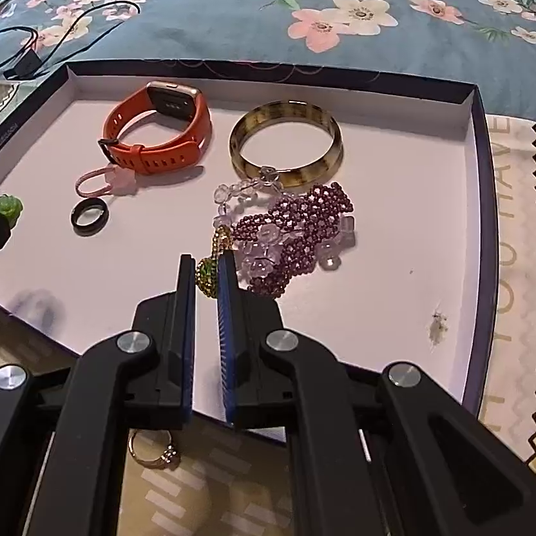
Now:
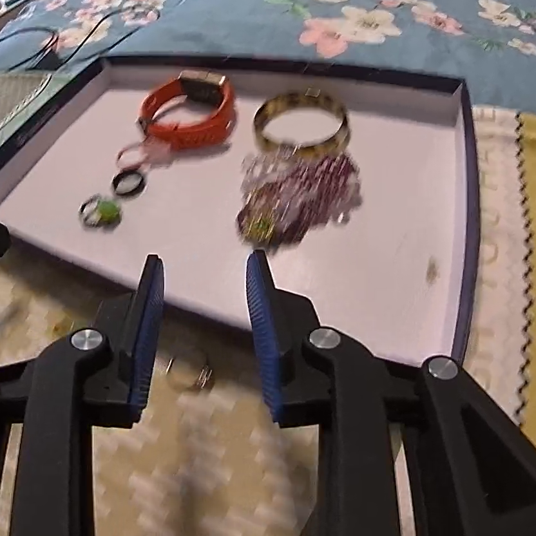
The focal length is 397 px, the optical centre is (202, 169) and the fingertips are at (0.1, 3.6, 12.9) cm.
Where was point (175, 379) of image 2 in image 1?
[138, 454]
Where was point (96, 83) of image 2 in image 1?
[60, 95]
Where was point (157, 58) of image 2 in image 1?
[126, 65]
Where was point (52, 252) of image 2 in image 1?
[1, 304]
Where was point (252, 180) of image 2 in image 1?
[228, 213]
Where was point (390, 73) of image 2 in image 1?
[388, 77]
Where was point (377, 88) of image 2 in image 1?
[374, 96]
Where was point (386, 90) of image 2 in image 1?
[384, 98]
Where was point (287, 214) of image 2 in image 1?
[267, 258]
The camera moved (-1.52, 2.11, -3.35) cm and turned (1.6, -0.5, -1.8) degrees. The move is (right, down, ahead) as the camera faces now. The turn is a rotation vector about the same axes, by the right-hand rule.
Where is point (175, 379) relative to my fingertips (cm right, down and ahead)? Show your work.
Match in image 1: (138, 454)
Lens distortion: too large to triangulate
Depth by eye ≈ 15.3 cm
Right of the camera ≈ -1.1 cm
Down from the camera ≈ 9.1 cm
From the fingertips = (right, down, depth) - fingertips = (-1.1, 9.1, 15.3) - (0.1, 3.6, 12.9) = (-1.2, 5.5, 2.4) cm
Would closing now pinch that exact spot? no
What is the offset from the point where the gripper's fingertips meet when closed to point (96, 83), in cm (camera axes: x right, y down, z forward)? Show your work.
Match in image 1: (60, 95)
Lens distortion: too large to triangulate
Depth by eye ≈ 34.2 cm
Right of the camera ≈ -9.5 cm
Down from the camera ≈ -7.7 cm
From the fingertips = (right, down, depth) - fingertips = (-9.5, -7.7, 34.2) - (0.1, 3.6, 12.9) = (-9.6, -11.3, 21.3) cm
Would closing now pinch that exact spot? no
